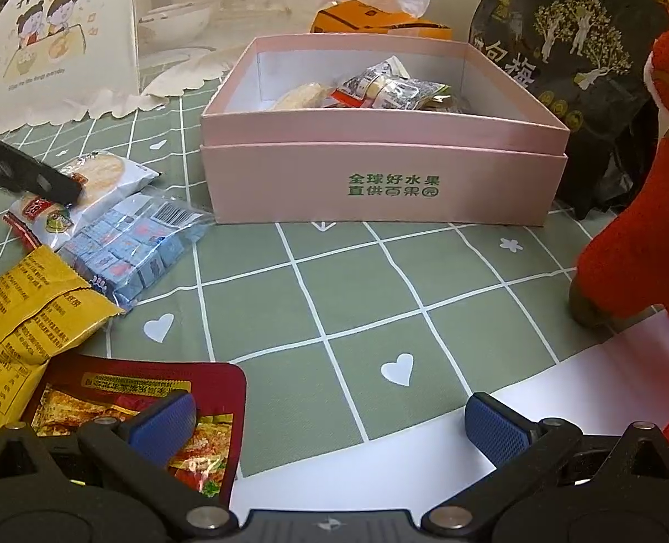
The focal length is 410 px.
<question>How far away does the surface at column 651, row 440 sit from the point where this was shot?</question>
<answer>around 65 mm</answer>
<question>For this image, determine the depth of the surface at column 232, row 347.</question>
<answer>around 168 mm</answer>
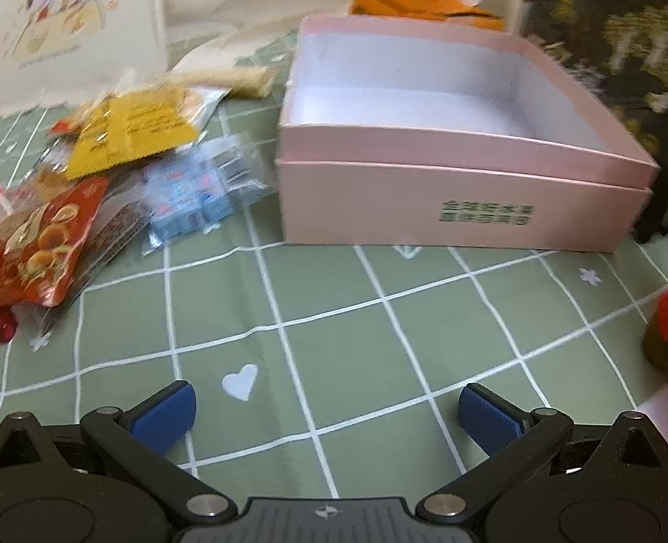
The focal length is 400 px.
<question>How far away does the surface at column 383, row 153 sit from the point where this was shot?</question>
<answer>around 160 mm</answer>
<question>For this image, determine the depth of the surface at column 424, row 69.</question>
<answer>around 310 mm</answer>
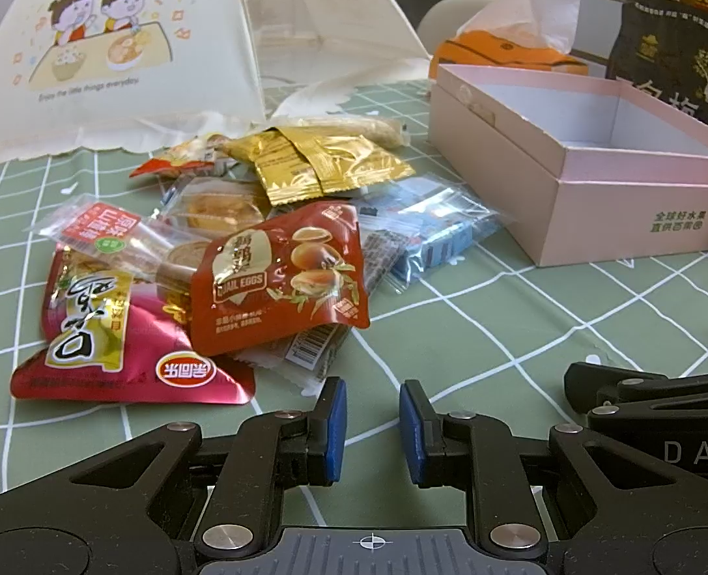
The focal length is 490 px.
<question>How far away does the surface at column 118, row 478 sit from the point where this was shot?</question>
<answer>around 77 mm</answer>
<question>For this image, determine the depth of the surface at column 185, row 438.</question>
<answer>around 88 mm</answer>
